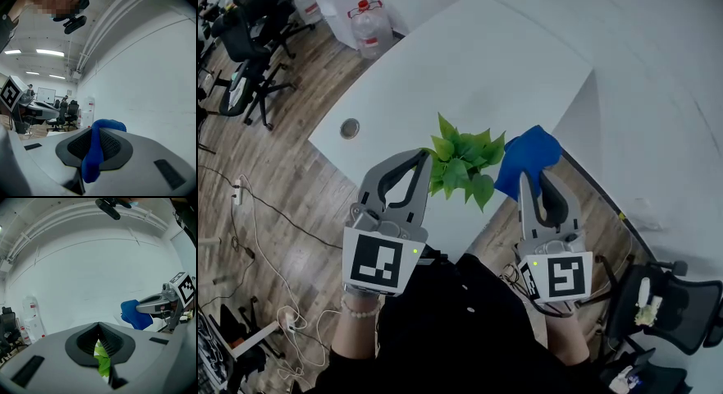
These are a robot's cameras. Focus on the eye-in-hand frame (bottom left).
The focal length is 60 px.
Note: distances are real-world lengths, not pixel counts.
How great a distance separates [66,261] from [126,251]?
1059 millimetres

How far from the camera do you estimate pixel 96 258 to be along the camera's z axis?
2.714 ft

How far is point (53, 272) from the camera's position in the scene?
2.827 ft

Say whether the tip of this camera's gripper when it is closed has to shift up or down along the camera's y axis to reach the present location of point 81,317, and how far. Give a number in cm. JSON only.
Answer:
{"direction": "down", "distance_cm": 28.6}

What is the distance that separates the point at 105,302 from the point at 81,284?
0.448 m

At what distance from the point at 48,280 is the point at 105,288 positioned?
1.071 metres

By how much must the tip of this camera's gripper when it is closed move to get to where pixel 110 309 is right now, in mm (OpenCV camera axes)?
(192, 156, 755)

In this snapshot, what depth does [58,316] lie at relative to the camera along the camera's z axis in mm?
897

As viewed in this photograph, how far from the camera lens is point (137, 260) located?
2.633 ft

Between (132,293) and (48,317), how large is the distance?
1620 millimetres

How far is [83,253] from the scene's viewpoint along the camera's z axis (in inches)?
32.68

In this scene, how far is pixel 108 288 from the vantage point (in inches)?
33.44

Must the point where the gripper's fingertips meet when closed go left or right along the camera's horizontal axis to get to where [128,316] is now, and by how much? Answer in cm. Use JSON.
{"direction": "right", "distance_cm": 10.4}

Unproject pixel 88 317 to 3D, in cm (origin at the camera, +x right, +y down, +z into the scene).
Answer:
(-14.8, 33.8, 88.0)

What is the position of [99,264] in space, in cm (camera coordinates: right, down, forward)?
(1.7, -48.5, 83.3)

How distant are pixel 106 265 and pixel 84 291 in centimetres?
53.0

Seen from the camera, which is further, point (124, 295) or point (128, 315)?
point (124, 295)

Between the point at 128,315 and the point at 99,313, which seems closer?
the point at 128,315

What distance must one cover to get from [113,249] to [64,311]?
1.337 meters

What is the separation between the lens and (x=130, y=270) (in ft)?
2.693

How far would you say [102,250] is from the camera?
2.674 ft

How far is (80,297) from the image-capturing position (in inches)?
34.24

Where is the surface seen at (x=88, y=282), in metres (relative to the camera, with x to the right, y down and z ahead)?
(-0.147, -0.201, 0.854)

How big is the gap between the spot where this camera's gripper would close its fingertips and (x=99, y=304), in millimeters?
760

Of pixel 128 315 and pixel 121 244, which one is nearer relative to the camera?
pixel 128 315
